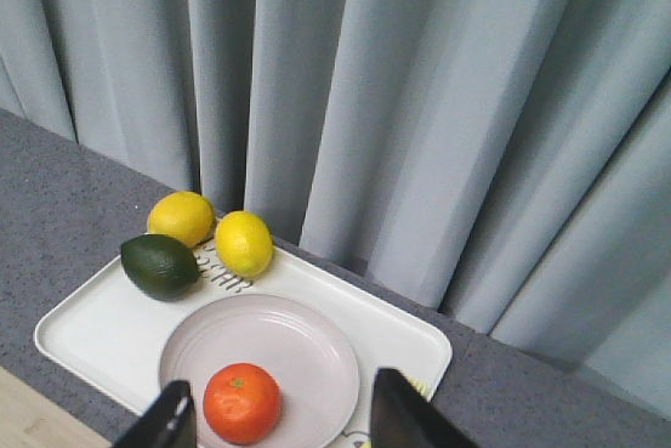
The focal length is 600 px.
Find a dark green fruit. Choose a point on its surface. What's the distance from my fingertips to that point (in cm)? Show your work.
Where the fingertips would meet: at (294, 419), depth ≈ 11.7 cm
Dark green fruit: at (159, 264), depth ≈ 62.2 cm
Ahead = object depth − fingertip depth = 62.2 − 11.7 = 50.5 cm
Right of the fingertips ≈ -12.7 cm
Down from the fingertips ≈ -2.3 cm
Straight-line distance = √(ahead² + right² + down²) = √(50.5² + (-12.7)² + (-2.3)²) = 52.1 cm
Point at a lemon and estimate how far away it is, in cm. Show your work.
Pixel: (183, 215)
Opposite edges: (156, 206), (212, 227)
Span in pixels = √((212 − 156)² + (227 − 206)²) = 60 px
Actual span ≈ 6.9 cm
Distance = focal length × actual span ÷ span in pixels = 600 × 6.9 ÷ 60 = 69.0 cm
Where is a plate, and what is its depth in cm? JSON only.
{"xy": [276, 333], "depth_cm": 64.6}
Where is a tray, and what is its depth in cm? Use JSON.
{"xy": [106, 333], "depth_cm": 62.5}
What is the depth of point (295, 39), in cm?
57.1
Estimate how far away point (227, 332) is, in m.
0.64
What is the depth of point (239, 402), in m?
0.52
